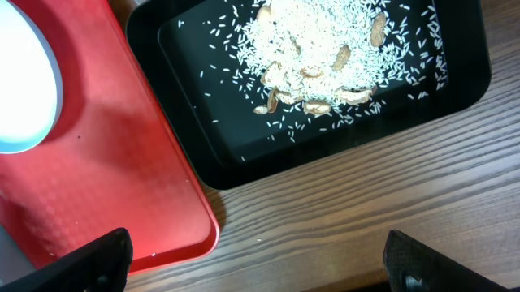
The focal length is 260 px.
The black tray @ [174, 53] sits 23.3 cm from the gripper's fingertips.
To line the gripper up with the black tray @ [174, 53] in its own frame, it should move 8.7 cm to the left and 4.5 cm up.
